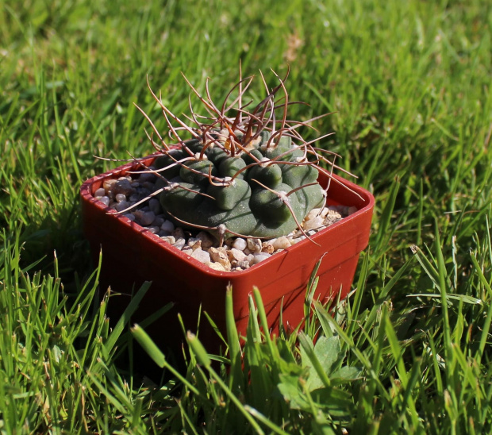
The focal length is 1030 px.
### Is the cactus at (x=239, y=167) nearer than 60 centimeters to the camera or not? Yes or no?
Yes.

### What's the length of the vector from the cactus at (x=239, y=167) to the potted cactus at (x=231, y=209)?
approx 1.4 centimeters

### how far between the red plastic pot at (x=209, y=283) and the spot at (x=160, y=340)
approx 4.1 centimeters

